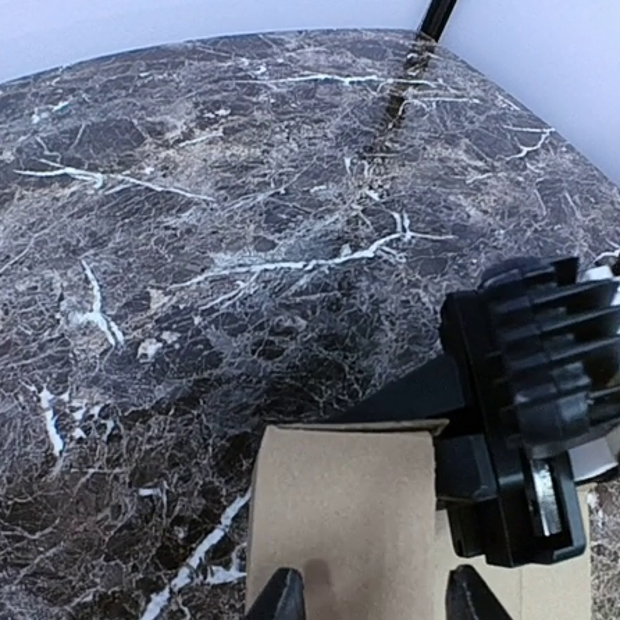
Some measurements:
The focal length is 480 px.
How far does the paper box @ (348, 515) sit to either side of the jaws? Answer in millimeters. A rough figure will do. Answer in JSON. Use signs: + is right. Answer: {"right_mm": -8}
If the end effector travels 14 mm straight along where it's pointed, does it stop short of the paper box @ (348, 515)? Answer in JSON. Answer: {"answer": true}
